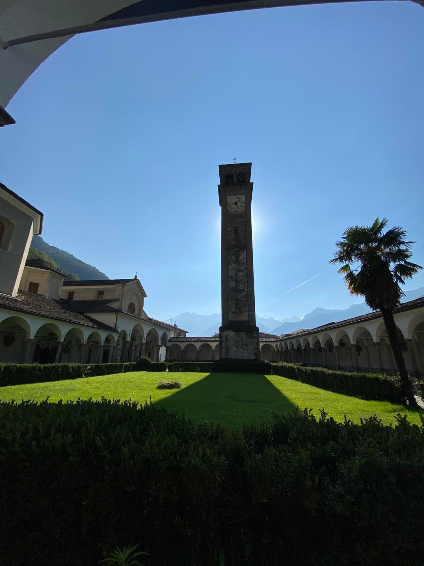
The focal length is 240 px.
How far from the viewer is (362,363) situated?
2859cm

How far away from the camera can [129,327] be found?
30906 millimetres

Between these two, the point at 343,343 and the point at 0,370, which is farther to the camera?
the point at 343,343

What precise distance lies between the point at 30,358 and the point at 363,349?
3283 cm

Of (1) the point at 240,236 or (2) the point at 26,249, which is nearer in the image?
(2) the point at 26,249

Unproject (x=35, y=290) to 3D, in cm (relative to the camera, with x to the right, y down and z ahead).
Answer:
(-1979, 87, 2742)

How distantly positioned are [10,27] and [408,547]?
5.54m

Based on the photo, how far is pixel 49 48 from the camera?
8.89 feet

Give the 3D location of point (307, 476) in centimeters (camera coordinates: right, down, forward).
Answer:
(79, 162, 204)

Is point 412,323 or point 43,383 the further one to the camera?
point 412,323

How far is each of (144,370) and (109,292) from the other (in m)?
13.8

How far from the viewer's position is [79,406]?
4.09 m

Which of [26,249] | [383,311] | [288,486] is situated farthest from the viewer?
[26,249]

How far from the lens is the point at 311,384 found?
17391 millimetres

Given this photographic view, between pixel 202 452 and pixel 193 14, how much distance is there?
4.41 metres

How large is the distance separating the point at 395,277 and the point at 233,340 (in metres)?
20.3

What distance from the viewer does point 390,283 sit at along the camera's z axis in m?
11.5

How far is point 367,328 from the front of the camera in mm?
21484

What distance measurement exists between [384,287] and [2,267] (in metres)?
22.4

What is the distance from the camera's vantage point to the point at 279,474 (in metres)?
2.10

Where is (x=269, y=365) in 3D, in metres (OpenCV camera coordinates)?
(6.55, 9.30, 27.66)

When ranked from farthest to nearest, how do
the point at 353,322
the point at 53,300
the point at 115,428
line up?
1. the point at 53,300
2. the point at 353,322
3. the point at 115,428

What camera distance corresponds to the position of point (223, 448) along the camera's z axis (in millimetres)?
2588
